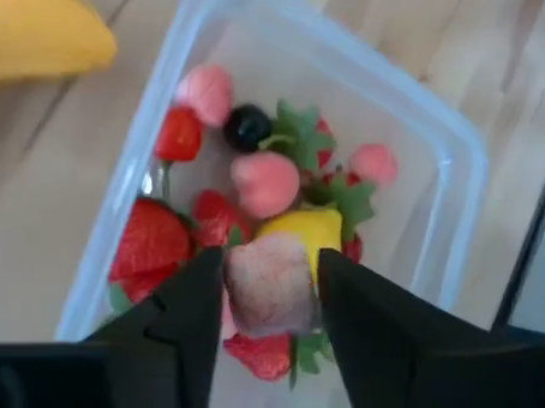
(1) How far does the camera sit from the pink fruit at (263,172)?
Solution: 18.4 cm, roughly.
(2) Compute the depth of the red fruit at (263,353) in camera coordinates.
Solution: The red fruit at (263,353) sits about 19.1 cm away.
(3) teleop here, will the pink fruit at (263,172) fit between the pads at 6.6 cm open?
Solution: yes
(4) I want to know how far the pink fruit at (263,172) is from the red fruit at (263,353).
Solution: 8.9 cm or so.
